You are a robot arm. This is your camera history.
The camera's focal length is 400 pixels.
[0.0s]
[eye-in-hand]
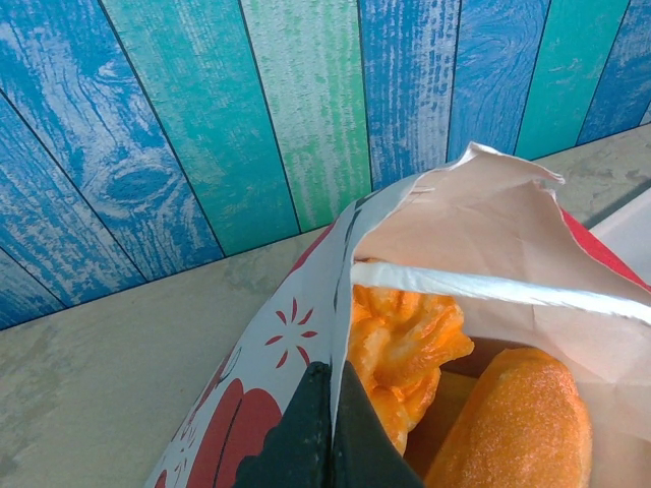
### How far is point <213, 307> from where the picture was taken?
roughly 411 mm

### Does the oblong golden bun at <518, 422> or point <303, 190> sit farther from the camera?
point <303, 190>

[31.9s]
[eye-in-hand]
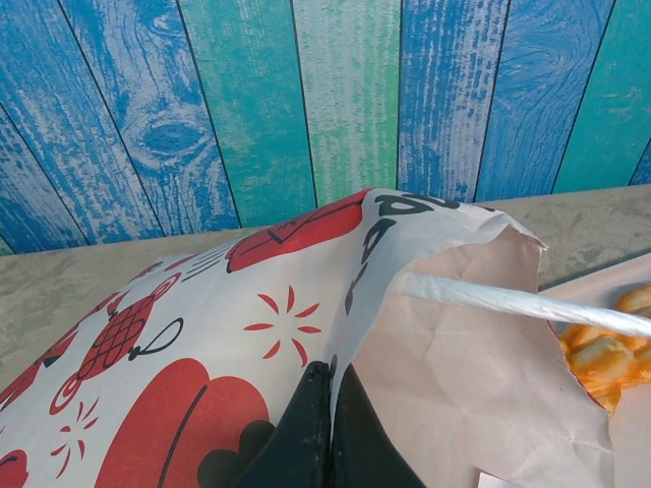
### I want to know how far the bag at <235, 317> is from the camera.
roughly 141 mm

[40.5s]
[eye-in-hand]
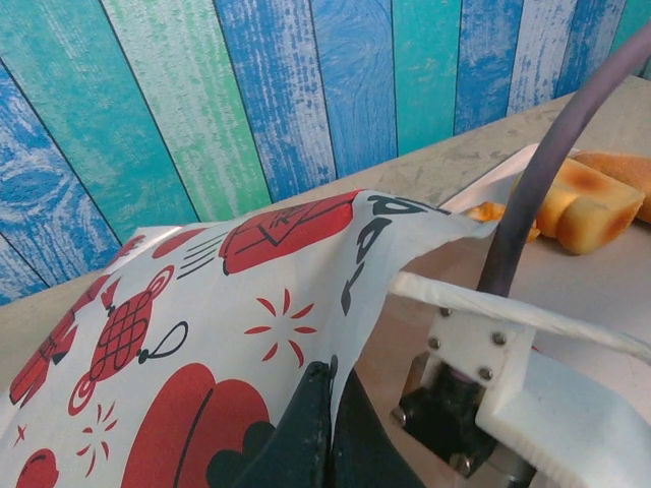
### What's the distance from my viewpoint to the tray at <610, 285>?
roughly 348 mm

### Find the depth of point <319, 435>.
roughly 62 mm

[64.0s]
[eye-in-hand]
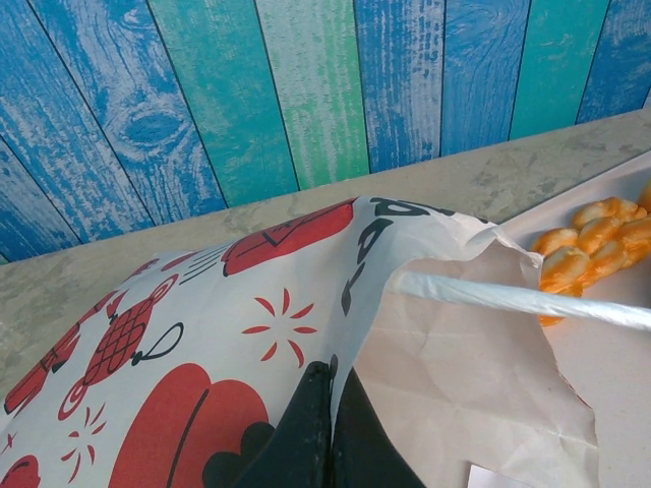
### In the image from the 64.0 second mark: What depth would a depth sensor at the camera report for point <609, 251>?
roughly 322 mm

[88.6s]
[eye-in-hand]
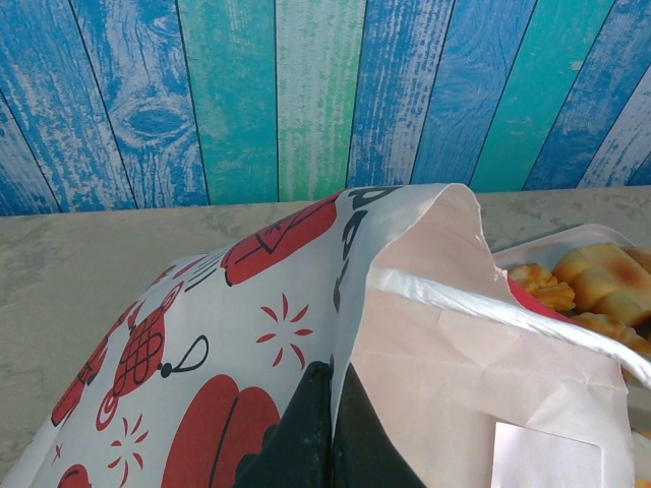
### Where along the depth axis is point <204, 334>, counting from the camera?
roughly 120 mm

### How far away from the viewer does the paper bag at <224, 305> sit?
roughly 121 mm

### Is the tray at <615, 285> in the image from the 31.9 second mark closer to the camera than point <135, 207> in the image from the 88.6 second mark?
yes

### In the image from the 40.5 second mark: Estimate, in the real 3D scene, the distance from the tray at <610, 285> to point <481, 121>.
roughly 327 mm

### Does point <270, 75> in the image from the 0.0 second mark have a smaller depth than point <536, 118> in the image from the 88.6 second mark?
yes

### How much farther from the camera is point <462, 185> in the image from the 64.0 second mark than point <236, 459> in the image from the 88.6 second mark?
351 mm

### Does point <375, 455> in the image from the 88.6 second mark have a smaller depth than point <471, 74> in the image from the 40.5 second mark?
yes

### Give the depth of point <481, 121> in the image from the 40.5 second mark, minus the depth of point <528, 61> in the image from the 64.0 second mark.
129 mm

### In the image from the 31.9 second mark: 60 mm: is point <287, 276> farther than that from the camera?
yes

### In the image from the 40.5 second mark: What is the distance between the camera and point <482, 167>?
roughly 501 mm

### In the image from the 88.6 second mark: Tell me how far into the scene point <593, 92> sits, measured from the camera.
roughly 519 mm

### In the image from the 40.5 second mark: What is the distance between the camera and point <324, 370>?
roughly 85 mm

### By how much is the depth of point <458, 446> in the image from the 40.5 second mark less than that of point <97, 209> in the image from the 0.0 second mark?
282 mm

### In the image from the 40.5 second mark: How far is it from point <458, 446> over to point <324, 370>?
roughly 47 mm

